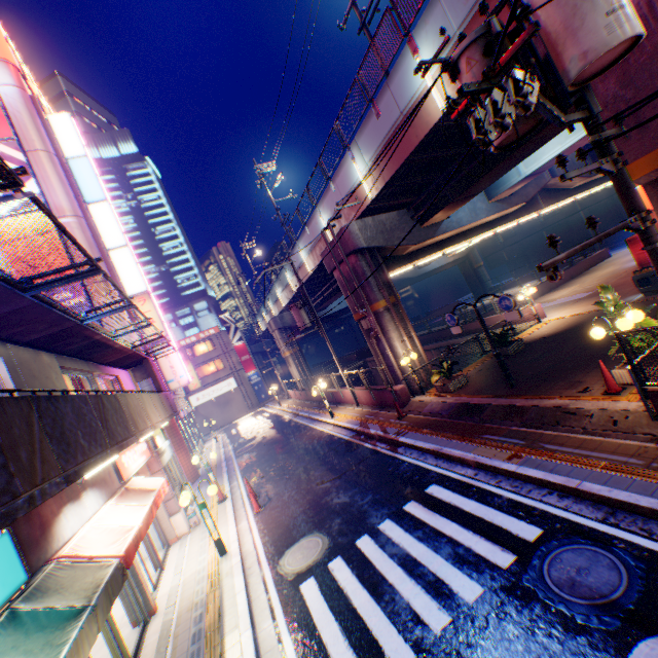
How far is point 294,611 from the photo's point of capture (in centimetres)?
664

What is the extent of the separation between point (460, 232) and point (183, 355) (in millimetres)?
37711

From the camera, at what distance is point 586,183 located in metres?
25.6

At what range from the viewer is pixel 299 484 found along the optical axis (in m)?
12.8

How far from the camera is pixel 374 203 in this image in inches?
631

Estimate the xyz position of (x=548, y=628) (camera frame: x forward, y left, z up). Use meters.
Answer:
(4.34, -2.90, -3.96)

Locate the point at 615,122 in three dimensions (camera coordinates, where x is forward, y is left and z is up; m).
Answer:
(4.84, -4.21, 3.03)

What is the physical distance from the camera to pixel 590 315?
51.9 ft

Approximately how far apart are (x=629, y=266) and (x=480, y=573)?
1041 inches

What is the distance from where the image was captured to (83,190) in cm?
2231

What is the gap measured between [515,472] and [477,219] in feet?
52.0

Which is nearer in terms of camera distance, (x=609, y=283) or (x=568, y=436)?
(x=568, y=436)

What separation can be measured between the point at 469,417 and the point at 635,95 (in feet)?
29.3

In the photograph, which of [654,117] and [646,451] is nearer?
[654,117]

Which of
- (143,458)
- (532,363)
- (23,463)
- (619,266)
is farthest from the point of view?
(619,266)

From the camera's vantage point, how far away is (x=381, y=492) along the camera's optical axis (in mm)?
9500

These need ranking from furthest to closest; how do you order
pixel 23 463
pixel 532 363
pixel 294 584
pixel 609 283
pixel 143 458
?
1. pixel 609 283
2. pixel 532 363
3. pixel 143 458
4. pixel 294 584
5. pixel 23 463

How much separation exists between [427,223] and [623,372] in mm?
11750

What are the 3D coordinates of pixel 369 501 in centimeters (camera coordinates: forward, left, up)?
(938, -116, -491)

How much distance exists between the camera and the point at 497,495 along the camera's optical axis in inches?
286

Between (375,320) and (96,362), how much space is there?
12.3 metres

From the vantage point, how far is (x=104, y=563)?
502 cm

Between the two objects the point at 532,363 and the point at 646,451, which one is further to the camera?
the point at 532,363
